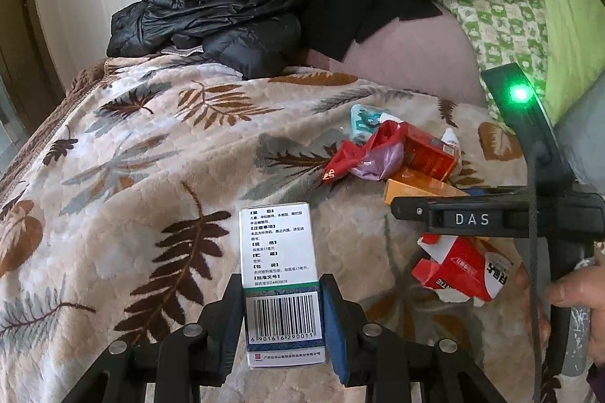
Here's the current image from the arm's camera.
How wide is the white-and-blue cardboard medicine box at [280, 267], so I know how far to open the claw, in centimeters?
3.4 centimeters
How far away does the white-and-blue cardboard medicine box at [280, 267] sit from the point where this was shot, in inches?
4.4 inches
